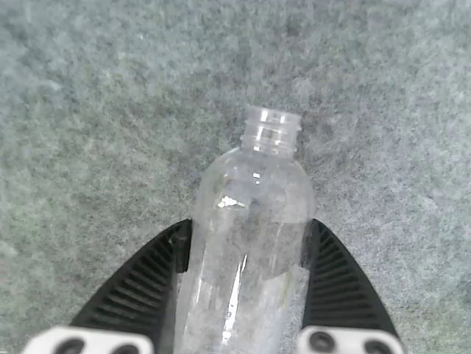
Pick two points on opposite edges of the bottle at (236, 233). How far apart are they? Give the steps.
Physical span: about 4.6 cm
Edges: (194, 225), (302, 246)
Apparent span = sqrt((302 - 194)^2 + (246 - 225)^2) = 110 px
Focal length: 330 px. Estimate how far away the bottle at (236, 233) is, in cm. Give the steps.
Distance from the camera = focal length * physical span / apparent span = 330 * 4.6 / 110 = 13.8 cm
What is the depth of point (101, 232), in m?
0.14
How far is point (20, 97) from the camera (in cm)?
12.2
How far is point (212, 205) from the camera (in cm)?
13.3
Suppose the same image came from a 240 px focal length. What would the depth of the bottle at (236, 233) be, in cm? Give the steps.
Distance from the camera = focal length * physical span / apparent span = 240 * 4.6 / 110 = 10.0 cm
